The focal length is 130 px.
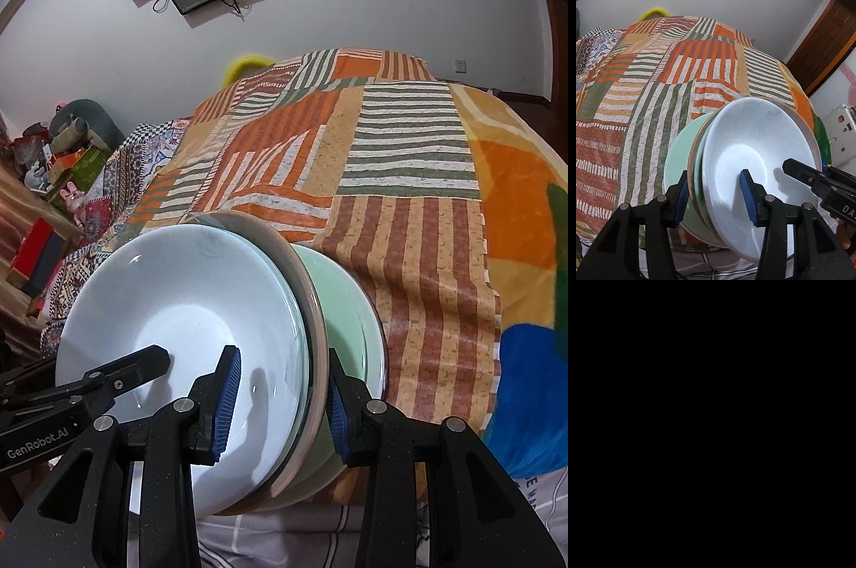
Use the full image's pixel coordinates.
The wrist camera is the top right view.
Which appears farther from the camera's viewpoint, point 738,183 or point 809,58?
point 809,58

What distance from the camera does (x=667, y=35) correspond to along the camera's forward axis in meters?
0.362

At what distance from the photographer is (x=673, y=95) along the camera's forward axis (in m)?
0.216

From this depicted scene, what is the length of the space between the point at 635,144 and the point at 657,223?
0.513ft

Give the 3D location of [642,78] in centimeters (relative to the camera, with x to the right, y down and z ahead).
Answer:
(-15.8, -13.2, 23.0)

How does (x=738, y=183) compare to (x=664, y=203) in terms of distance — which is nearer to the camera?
(x=664, y=203)

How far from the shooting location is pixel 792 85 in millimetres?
333

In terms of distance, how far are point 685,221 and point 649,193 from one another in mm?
68

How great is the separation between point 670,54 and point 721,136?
0.976 feet

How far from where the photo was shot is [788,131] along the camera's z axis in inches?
5.38

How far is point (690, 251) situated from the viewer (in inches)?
4.96

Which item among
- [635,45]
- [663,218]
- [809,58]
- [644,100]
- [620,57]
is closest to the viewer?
[663,218]

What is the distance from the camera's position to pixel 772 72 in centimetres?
33.5

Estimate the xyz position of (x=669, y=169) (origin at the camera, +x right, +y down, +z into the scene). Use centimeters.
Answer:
(-5.3, 3.3, 14.0)

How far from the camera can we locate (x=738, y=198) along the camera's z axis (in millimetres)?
120

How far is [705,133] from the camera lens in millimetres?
94

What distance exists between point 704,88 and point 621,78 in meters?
0.198
